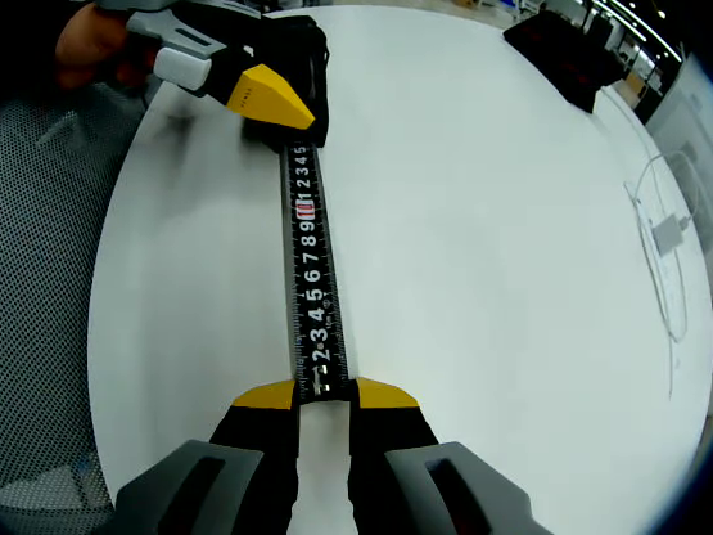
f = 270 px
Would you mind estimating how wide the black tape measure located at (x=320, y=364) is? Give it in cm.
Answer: 2.1 cm
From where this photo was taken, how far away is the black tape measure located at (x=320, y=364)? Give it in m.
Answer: 0.108 m
